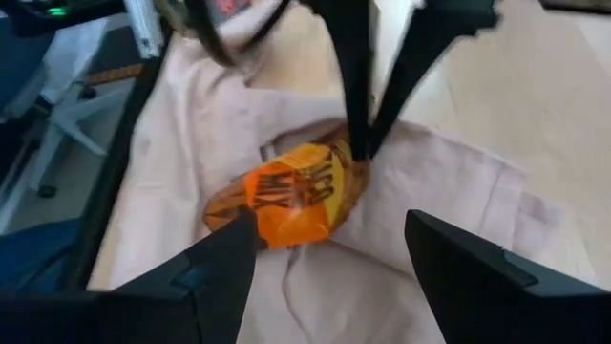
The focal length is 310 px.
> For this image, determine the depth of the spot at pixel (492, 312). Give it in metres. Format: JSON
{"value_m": 0.064}
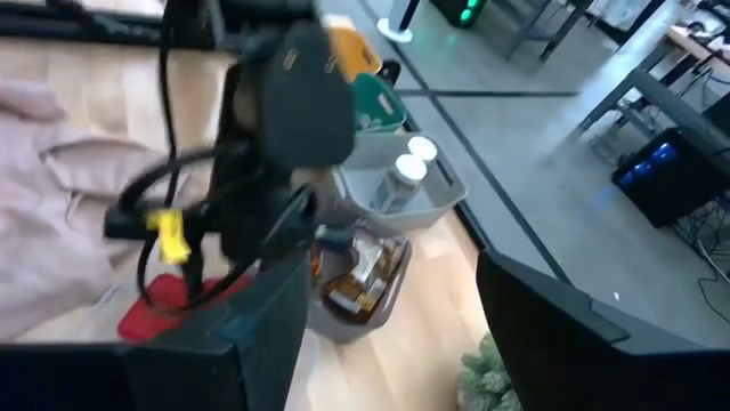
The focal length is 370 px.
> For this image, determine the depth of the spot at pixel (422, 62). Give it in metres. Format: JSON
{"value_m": 2.730}
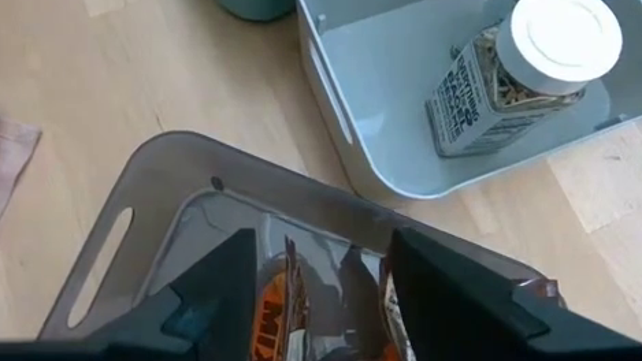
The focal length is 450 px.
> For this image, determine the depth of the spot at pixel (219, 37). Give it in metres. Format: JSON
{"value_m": 0.290}
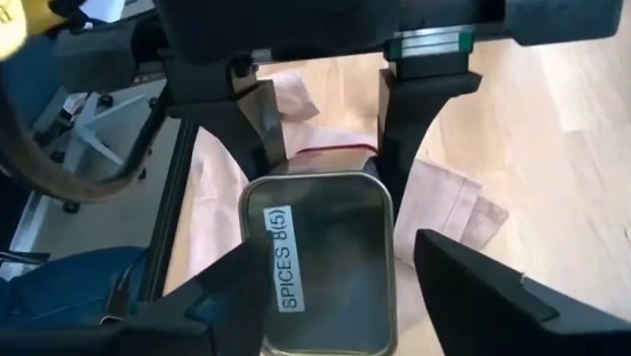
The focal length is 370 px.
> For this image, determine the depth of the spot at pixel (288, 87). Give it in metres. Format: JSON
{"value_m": 0.403}
